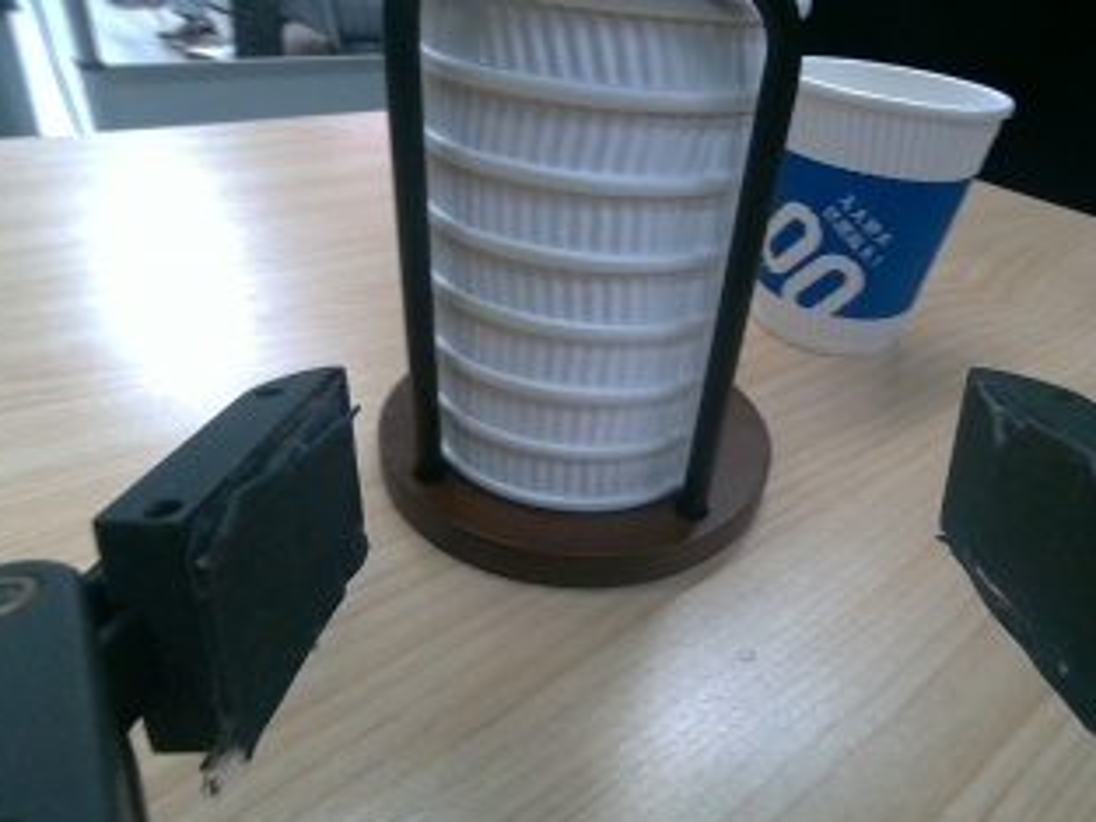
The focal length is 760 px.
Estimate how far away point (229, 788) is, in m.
0.129
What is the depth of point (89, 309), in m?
0.261
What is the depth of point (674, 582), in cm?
17.9
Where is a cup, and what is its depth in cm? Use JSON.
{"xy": [898, 127], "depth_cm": 22.9}
